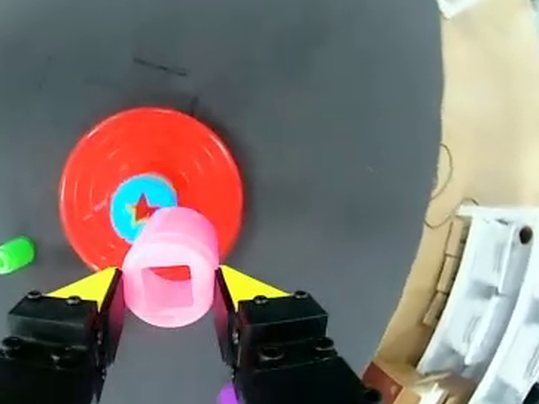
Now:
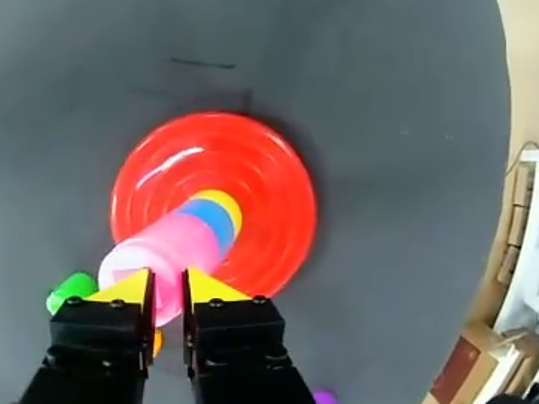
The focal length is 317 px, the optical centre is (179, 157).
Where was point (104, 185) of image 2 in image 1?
[56, 163]
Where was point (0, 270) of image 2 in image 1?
out of view
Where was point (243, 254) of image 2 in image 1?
hidden
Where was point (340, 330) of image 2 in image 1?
hidden
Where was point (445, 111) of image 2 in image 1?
[378, 143]
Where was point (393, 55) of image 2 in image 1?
[335, 88]
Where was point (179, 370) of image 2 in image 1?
hidden
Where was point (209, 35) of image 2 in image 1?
[172, 44]
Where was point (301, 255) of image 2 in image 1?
[225, 249]
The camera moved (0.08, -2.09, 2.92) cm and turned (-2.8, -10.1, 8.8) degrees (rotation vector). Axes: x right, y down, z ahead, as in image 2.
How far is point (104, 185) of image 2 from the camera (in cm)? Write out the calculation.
In image 1: (56, 163)
Lens distortion: too large to triangulate
Estimated depth ≈ 27.8 cm
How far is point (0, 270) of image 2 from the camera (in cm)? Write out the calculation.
In image 1: out of view, so can't triangulate
Estimated depth ≈ 30.0 cm
